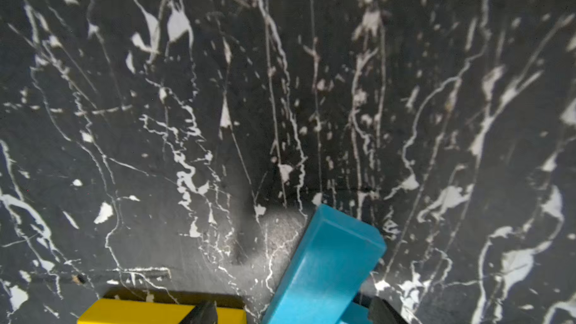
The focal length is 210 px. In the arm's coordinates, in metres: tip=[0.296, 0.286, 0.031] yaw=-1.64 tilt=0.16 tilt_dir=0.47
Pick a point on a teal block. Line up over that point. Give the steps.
Teal block: at (314, 285)
Going straight down, the gripper lands at: (297, 302)
Error right in the image ≈ 0.008 m
Error up in the image ≈ 0.010 m
Image right, in the arm's axes = (cos(yaw), sin(yaw)) = (cos(-1.64), sin(-1.64)) = (-0.069, -0.998)
Image up, in the arm's axes = (-sin(yaw), cos(yaw)) = (0.998, -0.069)
Move = error right × image right + error up × image up = 0.008 × (-0.069, -0.998) + 0.010 × (0.998, -0.069) = (0.009, -0.009) m
New position = tip + move = (0.296, 0.286) + (0.009, -0.009) = (0.305, 0.277) m
Length of the move = √(0.009² + (-0.009)²) = 0.013 m
Lined up to begin with (within 0.02 m)? 0.013 < 0.02, so yes
